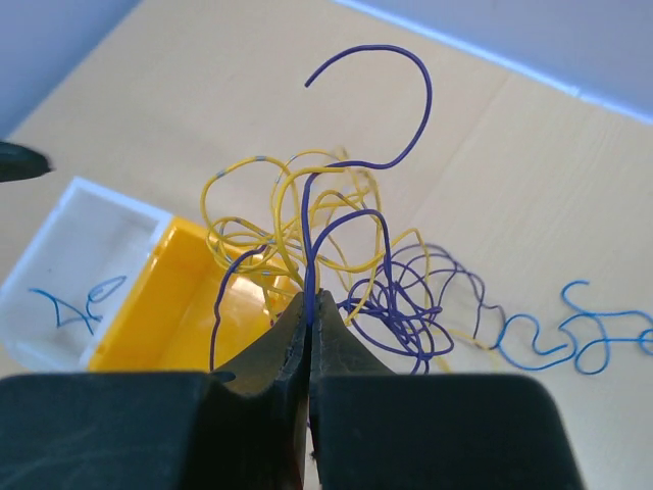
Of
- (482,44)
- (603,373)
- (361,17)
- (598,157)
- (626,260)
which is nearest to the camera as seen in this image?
(603,373)

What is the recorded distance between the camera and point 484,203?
0.391m

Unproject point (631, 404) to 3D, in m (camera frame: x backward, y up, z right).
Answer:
(-0.315, -0.124, 0.239)

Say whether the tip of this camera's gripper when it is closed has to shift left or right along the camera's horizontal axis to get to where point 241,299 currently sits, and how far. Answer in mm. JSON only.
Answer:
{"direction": "left", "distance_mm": 79}

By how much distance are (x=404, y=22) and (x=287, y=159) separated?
0.226 m

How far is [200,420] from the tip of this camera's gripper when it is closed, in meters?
0.117

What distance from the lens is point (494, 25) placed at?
1.371 feet

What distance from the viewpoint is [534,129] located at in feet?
1.342

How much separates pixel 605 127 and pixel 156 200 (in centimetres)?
47.9

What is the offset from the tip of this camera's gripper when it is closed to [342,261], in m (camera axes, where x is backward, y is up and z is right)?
(-0.244, 0.006, 0.019)

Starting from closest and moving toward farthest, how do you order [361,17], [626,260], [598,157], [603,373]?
[603,373]
[626,260]
[598,157]
[361,17]

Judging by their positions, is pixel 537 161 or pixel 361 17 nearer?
pixel 537 161

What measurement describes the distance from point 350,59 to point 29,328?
440 millimetres

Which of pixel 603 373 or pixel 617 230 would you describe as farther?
pixel 617 230

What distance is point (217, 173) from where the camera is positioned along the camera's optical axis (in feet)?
1.490

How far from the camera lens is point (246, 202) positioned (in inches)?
17.10

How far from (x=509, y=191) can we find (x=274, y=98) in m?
0.283

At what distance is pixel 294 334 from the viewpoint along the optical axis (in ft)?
0.329

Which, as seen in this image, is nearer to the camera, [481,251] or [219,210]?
[481,251]

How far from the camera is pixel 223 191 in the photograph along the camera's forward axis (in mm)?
444

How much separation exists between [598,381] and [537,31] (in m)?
0.330

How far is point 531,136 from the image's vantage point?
1.334 ft

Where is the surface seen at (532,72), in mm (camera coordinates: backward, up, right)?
(-431, 189, 220)

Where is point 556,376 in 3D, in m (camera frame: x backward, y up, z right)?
(-0.330, -0.106, 0.188)

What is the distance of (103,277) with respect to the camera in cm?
41.7

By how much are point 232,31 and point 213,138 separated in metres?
0.167

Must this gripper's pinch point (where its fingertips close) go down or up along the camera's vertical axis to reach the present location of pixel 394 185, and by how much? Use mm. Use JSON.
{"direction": "up", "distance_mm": 83}
